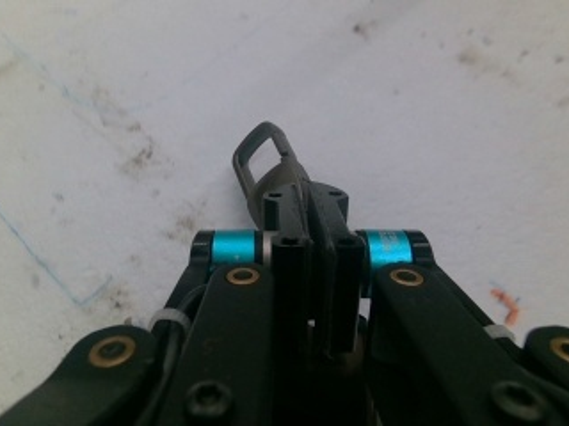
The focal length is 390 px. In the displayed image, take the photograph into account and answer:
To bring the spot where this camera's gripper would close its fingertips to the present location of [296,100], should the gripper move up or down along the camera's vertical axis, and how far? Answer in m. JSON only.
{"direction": "up", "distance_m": 0.056}

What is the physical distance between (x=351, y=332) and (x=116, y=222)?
0.10 metres

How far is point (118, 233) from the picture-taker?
13.8 centimetres

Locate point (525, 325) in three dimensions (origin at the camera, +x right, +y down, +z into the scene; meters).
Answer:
(0.073, 0.034, 0.119)

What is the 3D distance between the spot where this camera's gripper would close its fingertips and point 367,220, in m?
0.03

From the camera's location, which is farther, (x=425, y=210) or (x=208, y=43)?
(x=208, y=43)

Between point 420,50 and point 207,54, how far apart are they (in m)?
0.10

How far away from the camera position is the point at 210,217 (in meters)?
0.14

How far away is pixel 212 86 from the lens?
0.568 feet

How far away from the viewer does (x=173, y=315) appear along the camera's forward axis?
0.232 ft

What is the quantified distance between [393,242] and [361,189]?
5.8 cm

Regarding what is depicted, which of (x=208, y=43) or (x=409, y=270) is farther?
(x=208, y=43)

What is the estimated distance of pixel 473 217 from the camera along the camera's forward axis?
0.14 meters

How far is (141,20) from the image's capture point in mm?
199

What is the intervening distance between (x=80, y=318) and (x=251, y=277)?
8.0 centimetres

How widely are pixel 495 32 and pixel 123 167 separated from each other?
0.18m

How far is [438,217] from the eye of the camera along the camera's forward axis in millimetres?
137

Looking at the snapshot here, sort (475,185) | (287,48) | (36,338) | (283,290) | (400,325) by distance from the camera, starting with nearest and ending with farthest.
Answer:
(400,325) → (283,290) → (36,338) → (475,185) → (287,48)

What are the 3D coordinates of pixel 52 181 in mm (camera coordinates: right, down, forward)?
(-93, -12, 150)

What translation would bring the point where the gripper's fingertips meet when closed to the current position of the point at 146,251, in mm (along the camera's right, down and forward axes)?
(-53, 6, 20)

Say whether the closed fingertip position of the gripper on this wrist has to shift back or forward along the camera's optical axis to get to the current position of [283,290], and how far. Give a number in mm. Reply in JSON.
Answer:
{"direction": "back", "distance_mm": 30}

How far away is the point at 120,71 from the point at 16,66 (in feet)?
0.18

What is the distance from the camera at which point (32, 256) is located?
134 mm

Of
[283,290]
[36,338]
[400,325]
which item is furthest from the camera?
[36,338]

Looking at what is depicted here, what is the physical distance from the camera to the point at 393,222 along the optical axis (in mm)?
137

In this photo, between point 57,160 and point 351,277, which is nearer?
point 351,277

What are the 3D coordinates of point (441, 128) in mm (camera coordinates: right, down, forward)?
(63, -34, 157)
